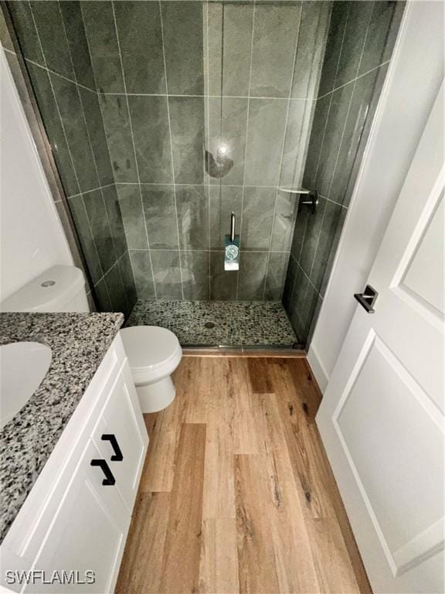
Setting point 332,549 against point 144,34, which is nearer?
point 332,549

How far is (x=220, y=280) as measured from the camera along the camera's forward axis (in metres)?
2.33

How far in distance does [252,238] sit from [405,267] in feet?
4.76

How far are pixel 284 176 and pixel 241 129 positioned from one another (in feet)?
1.50

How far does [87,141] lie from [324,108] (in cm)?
148

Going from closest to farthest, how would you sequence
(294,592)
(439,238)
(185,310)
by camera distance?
(439,238), (294,592), (185,310)

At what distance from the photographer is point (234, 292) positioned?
2.39 m

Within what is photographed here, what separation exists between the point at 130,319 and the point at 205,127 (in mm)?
1629

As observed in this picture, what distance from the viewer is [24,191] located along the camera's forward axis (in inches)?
42.3

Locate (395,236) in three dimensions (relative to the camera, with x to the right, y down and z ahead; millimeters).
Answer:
(563, -198, 795)

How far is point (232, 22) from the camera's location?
1449 mm

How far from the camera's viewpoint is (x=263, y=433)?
1340mm

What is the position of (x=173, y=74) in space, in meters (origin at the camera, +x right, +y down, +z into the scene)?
(-0.31, -1.43, 1.57)

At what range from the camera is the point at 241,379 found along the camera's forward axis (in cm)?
165

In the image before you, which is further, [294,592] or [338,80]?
[338,80]

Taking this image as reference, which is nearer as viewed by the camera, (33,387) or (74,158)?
(33,387)

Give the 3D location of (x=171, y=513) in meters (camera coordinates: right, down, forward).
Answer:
(-0.22, 0.94, 1.06)

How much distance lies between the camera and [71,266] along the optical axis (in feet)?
4.13

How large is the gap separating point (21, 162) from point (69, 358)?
37.4 inches

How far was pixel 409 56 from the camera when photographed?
0.87 m

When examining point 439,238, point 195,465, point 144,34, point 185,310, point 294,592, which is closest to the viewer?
point 439,238

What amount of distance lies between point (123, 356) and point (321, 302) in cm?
121

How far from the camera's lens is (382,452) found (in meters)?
0.84
